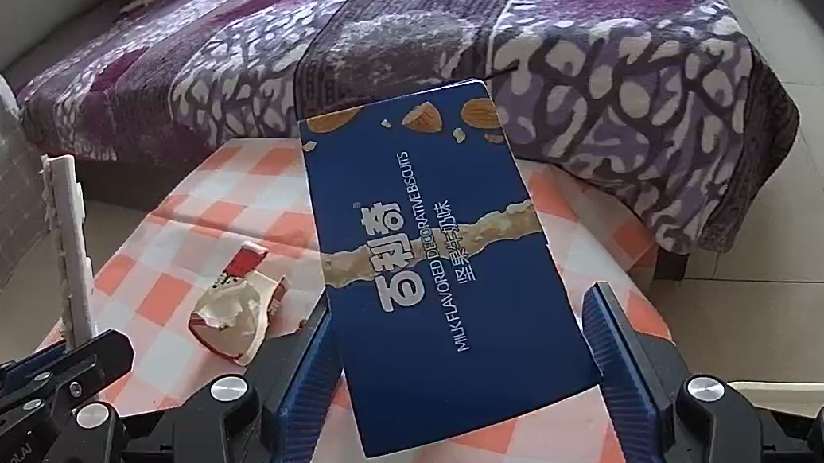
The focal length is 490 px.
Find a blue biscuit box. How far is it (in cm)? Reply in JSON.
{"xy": [455, 327], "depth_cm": 10.1}
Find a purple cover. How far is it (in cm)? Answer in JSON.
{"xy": [583, 0], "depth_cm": 56.5}
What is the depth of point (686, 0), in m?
0.524
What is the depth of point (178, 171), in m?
0.791
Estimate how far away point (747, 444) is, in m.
0.057
